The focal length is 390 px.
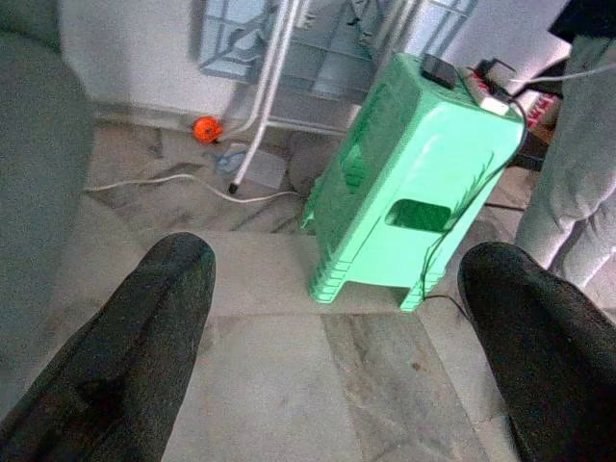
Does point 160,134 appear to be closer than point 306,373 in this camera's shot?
No

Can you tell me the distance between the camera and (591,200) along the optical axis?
40.29 inches

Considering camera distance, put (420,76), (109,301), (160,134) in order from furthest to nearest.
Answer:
(160,134) > (420,76) > (109,301)

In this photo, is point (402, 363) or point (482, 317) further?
point (402, 363)

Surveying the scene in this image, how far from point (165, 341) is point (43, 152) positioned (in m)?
0.630

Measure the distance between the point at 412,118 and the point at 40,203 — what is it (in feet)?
2.053

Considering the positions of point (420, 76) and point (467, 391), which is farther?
point (467, 391)

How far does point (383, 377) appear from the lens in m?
0.942

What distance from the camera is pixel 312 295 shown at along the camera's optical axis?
3.390ft

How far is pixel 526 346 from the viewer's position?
0.074 metres

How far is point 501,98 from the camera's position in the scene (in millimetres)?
758

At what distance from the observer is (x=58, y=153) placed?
592mm

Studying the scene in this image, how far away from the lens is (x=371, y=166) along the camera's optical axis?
86.2 centimetres

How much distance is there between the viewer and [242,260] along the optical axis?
3.415 feet

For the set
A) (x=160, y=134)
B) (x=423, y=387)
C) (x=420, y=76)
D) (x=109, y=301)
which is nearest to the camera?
(x=109, y=301)

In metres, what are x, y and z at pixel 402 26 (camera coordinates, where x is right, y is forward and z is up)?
(0.263, 1.125, 0.598)

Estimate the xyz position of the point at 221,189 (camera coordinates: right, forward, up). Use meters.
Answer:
(-0.276, 1.206, 0.136)

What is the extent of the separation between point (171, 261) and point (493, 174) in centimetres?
86.8

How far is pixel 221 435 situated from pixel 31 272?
469 millimetres

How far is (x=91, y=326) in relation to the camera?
6.6 cm

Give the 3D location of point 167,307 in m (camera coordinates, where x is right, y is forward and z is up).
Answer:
(-0.026, 0.071, -0.013)

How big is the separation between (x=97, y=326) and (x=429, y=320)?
113.2 centimetres

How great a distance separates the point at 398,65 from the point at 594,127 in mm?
549
